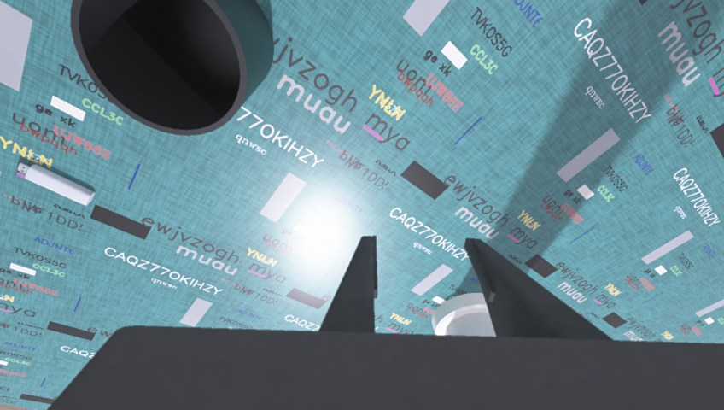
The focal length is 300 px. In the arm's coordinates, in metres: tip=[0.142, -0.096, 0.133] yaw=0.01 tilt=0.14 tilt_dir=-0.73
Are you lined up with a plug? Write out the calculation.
Plug: at (56, 183)
Where the gripper would land: (379, 126)
Gap right in the picture ≈ -0.258 m
Gap up in the picture ≈ -0.038 m
Picture right, in the arm's axes = (cos(yaw), sin(yaw)) = (cos(0.01), sin(0.01)) = (1.000, 0.010)
Picture up, in the arm's axes = (-sin(yaw), cos(yaw)) = (-0.010, 1.000)
Move = gap right * picture right + gap up * picture up = -0.258 * (1.000, 0.010) + (-0.038) * (-0.010, 1.000) = (-0.258, -0.041) m
Target = tip + move = (0.142, -0.096) + (-0.258, -0.041) = (-0.116, -0.137) m
Length of the move = sqrt((-0.258)^2 + (-0.041)^2) = 0.261 m
Lined up (within 0.02 m)? 0.261 >= 0.02, so no
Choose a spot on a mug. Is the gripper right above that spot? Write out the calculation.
Mug: at (174, 58)
Where the gripper would land: (379, 126)
Gap right in the picture ≈ -0.140 m
Gap up in the picture ≈ 0.050 m
Picture right, in the arm's axes = (cos(yaw), sin(yaw)) = (cos(0.01), sin(0.01)) = (1.000, 0.010)
Picture up, in the arm's axes = (-sin(yaw), cos(yaw)) = (-0.010, 1.000)
Move = gap right * picture right + gap up * picture up = -0.140 * (1.000, 0.010) + 0.050 * (-0.010, 1.000) = (-0.141, 0.049) m
Target = tip + move = (0.142, -0.096) + (-0.141, 0.049) = (0.001, -0.047) m
Length of the move = sqrt((-0.141)^2 + 0.049^2) = 0.149 m
Lined up (within 0.02 m)? 0.149 >= 0.02, so no
